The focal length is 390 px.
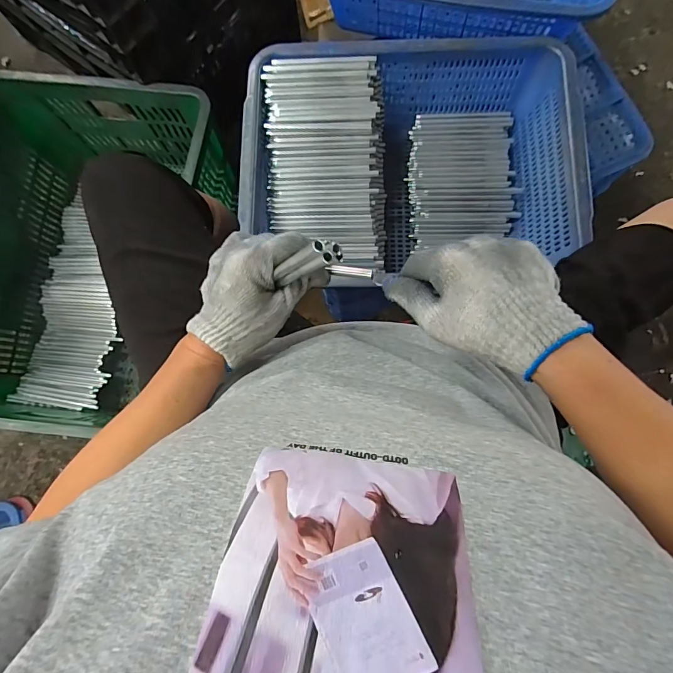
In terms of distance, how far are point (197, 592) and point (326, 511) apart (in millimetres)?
55

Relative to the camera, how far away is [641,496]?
0.746 ft

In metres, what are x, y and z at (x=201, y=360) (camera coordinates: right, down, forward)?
(-0.108, 0.019, 0.314)

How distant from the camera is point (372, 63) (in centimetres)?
53.9

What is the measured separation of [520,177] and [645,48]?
2.279ft

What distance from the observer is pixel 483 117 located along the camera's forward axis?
0.609m

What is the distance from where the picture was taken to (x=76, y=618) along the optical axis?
0.140 meters

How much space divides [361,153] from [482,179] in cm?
19.2

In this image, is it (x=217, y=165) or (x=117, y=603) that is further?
(x=217, y=165)

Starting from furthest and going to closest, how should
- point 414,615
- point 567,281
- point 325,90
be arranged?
point 325,90, point 567,281, point 414,615

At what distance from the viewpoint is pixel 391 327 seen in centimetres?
40.3

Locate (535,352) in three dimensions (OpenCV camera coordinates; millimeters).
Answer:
(122, 10, 240)

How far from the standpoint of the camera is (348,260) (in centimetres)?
54.7

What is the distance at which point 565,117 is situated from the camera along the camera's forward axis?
51.2cm

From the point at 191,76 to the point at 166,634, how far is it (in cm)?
90.7

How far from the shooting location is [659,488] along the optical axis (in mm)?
222

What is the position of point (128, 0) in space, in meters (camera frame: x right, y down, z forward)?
(-0.313, -0.506, 0.589)

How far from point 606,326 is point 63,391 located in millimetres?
926

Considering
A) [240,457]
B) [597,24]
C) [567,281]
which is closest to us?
[240,457]

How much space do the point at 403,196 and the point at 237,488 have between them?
1.846ft

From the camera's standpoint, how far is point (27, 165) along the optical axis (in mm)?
819

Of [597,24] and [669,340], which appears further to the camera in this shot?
[597,24]
